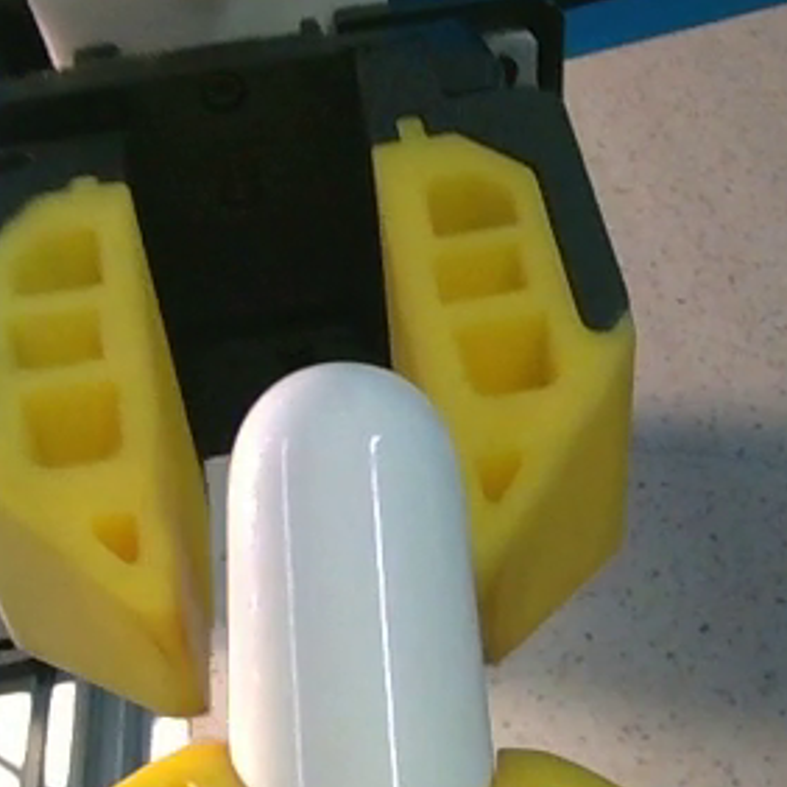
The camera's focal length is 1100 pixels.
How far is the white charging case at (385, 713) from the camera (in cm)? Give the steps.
Physical span ≈ 2.0 cm
Endpoints: (226, 728), (487, 705)
Span in pixels = √((487 - 226)² + (728 - 705)²) = 262 px
Distance = focal length · physical span / span in pixels = 1100 · 2.0 / 262 = 8.4 cm
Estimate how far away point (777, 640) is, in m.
0.375
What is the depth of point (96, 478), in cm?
11.5
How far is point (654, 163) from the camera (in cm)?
56.1
